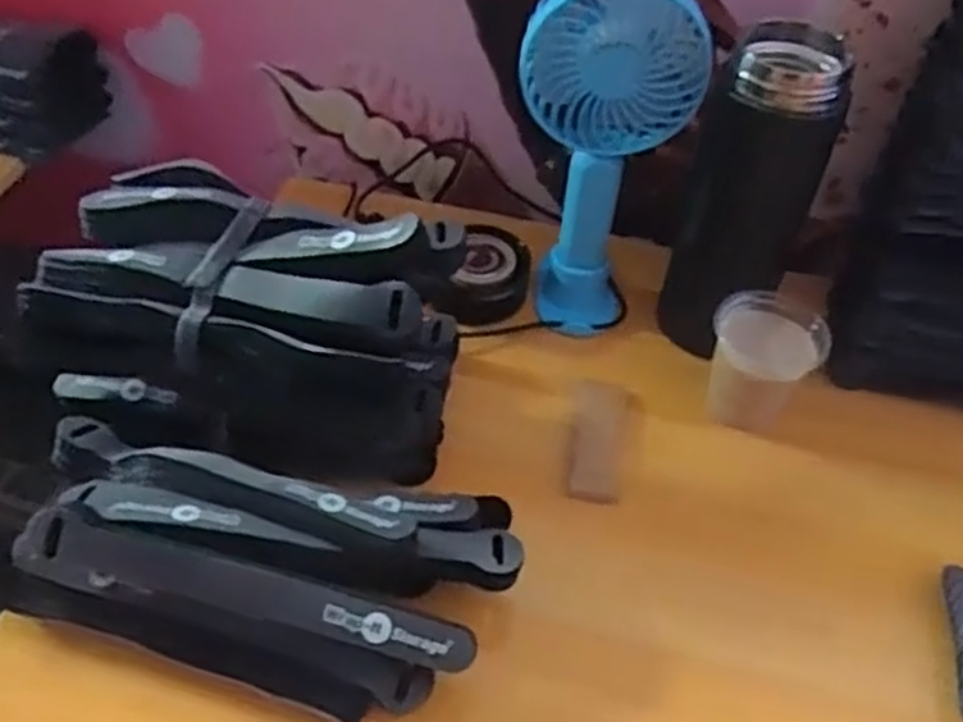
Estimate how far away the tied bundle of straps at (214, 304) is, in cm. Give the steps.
Endpoints: (17, 287), (448, 390)
True size ≈ 24.4 cm
Apparent size = √((448 − 17)² + (390 − 287)²) = 443 px
Focal length ≈ 880 px
Depth = focal length × true size ÷ apparent size = 880 × 24.4 ÷ 443 = 48.5 cm
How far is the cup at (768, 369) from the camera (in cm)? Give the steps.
Endpoints: (759, 290), (759, 431)
True size ≈ 8.7 cm
Apparent size = 431 − 290 = 141 px
Depth = focal length × true size ÷ apparent size = 880 × 8.7 ÷ 141 = 54.3 cm
